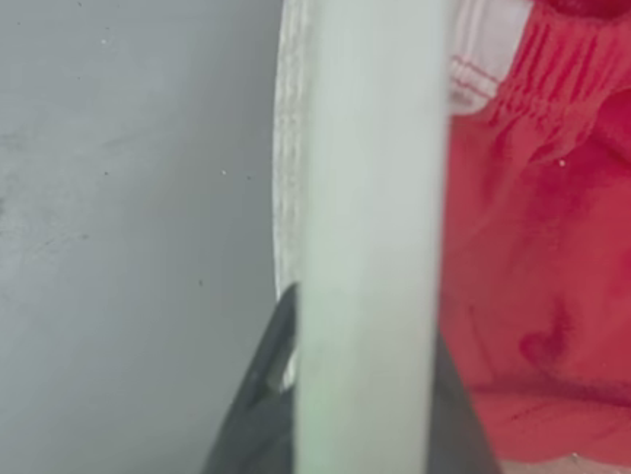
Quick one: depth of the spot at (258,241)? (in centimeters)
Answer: 44.4 centimeters
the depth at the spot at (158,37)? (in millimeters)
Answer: 418 millimeters
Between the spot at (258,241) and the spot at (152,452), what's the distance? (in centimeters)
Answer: 15.0 centimeters
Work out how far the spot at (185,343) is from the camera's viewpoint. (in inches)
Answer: 17.7 inches
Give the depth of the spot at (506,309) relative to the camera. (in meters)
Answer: 0.227 meters
